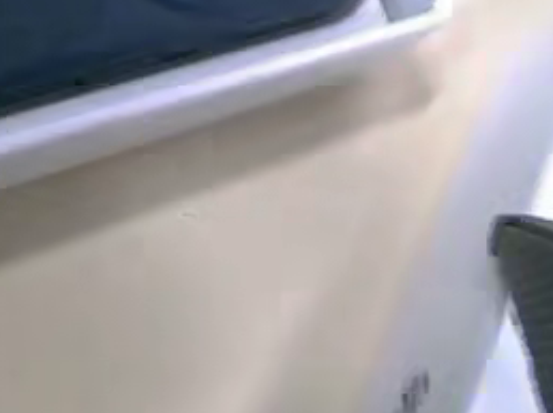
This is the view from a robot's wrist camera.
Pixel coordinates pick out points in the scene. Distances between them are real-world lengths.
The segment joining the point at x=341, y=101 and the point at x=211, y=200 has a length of 3.3 cm.
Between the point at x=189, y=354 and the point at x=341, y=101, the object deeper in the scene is the point at x=341, y=101.
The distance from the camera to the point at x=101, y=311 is 11.1 cm.
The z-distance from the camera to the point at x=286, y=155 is 13.5 cm.
